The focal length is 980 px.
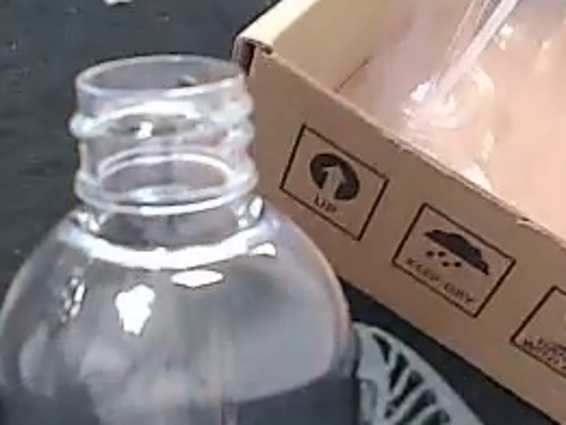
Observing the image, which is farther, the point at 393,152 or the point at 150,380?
the point at 393,152

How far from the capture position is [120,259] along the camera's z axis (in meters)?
0.10

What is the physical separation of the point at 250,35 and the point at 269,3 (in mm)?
83

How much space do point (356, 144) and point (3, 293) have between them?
0.09 m

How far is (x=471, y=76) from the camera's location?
0.787 feet

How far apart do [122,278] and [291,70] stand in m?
0.12

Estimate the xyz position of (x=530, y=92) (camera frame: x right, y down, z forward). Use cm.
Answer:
(5.9, -2.9, 24.0)

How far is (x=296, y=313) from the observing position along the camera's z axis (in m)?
0.11

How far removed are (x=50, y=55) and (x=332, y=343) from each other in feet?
0.57

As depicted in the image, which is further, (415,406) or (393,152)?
(393,152)

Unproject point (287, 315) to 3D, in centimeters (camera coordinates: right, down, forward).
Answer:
(0.0, 1.1, 10.8)

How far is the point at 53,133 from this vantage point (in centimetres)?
24.6

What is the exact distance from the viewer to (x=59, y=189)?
0.776 ft

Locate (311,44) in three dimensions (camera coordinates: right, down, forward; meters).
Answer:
(0.007, -0.040, 0.236)

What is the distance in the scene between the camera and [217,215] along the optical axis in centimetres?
10.3

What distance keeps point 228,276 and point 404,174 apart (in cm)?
11.6

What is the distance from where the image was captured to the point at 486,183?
266 mm

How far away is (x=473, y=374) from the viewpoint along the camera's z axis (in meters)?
0.24

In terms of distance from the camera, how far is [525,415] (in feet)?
0.77
